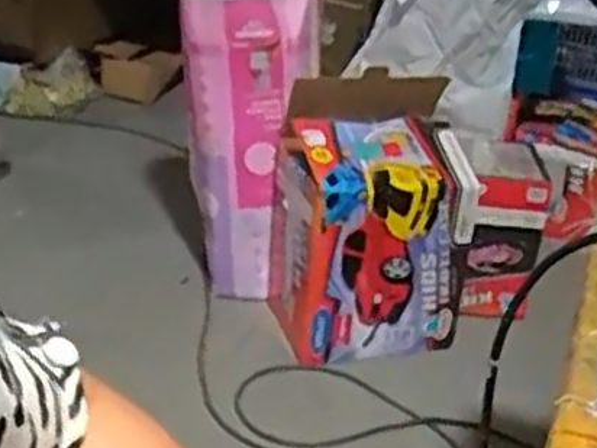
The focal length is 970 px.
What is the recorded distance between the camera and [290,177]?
1.764 m

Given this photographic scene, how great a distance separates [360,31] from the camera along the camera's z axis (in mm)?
2257

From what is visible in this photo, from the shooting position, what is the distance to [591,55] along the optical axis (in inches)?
99.13

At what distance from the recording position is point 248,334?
1931 mm

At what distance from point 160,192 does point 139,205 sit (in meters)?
0.062

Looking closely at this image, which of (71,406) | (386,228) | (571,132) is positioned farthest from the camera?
(571,132)

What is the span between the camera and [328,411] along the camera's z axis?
5.883 ft

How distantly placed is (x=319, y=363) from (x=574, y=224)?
805 millimetres

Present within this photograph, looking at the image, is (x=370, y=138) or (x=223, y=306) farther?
(x=223, y=306)

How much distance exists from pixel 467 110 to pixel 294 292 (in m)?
0.573

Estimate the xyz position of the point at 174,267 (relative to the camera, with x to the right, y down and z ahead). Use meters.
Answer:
(-0.295, 0.104, 2.341)

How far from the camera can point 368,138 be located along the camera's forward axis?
5.656 feet

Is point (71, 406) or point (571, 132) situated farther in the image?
point (571, 132)

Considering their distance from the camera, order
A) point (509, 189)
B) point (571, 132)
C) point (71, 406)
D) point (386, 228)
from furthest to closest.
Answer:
point (571, 132) → point (509, 189) → point (386, 228) → point (71, 406)

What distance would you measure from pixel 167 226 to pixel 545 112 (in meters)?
1.006

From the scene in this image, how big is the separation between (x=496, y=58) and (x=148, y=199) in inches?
36.19

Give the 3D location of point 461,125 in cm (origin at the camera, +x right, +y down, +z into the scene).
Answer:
(34.9, -21.1, 206.0)

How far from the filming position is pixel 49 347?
1.214 feet

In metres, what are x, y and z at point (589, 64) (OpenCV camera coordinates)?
(0.773, -0.425, 2.541)

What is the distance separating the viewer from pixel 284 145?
179.3 cm

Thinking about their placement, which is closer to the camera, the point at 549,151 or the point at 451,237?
the point at 451,237

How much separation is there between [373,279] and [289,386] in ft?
0.900

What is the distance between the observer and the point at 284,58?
5.925 feet
